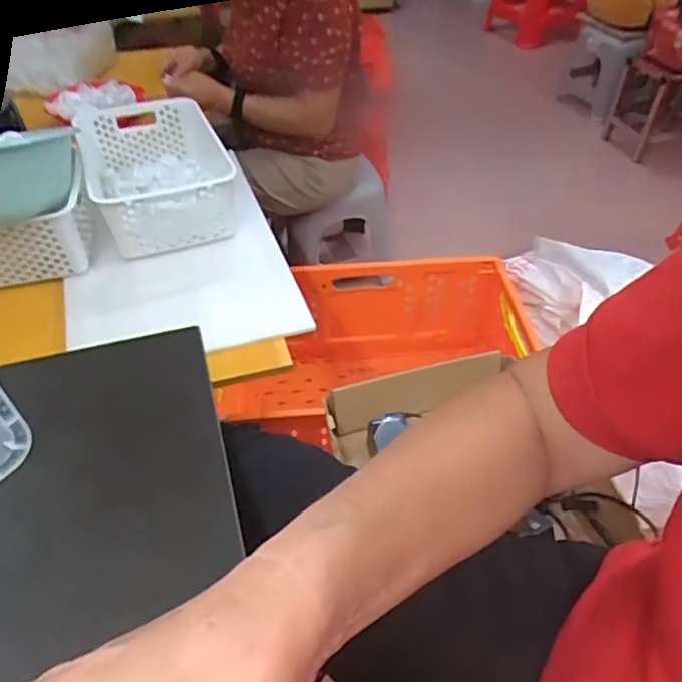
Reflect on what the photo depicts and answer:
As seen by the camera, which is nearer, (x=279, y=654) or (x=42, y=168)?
(x=279, y=654)

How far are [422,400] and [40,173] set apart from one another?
609 mm

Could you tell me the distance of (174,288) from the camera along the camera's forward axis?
84.0 cm

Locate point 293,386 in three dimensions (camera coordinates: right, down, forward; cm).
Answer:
(-11.2, 10.7, 136.6)

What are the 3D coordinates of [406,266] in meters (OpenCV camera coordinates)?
(0.144, -0.164, 1.276)

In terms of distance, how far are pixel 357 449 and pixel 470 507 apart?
571mm

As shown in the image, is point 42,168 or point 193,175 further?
point 193,175

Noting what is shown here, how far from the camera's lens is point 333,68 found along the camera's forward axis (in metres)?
1.057

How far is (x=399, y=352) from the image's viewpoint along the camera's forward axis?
1490mm

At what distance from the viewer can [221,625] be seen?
16.2cm

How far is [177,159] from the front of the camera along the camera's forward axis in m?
1.069

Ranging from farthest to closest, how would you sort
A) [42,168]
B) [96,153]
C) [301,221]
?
[301,221], [96,153], [42,168]

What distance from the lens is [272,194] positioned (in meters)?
1.297

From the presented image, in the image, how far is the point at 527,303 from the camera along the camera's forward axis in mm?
1318

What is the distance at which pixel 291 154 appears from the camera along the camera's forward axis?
1.288m

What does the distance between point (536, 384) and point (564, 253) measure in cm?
132.2

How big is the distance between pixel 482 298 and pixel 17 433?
3.715 feet

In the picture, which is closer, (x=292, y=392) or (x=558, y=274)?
(x=558, y=274)

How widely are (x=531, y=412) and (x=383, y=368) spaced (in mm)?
1202

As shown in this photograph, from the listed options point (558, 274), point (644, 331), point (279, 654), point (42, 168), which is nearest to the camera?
point (279, 654)

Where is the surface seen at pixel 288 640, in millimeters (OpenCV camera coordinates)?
(-15, 86, 167)

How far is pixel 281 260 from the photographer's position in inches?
34.40

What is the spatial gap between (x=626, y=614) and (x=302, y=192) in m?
1.126
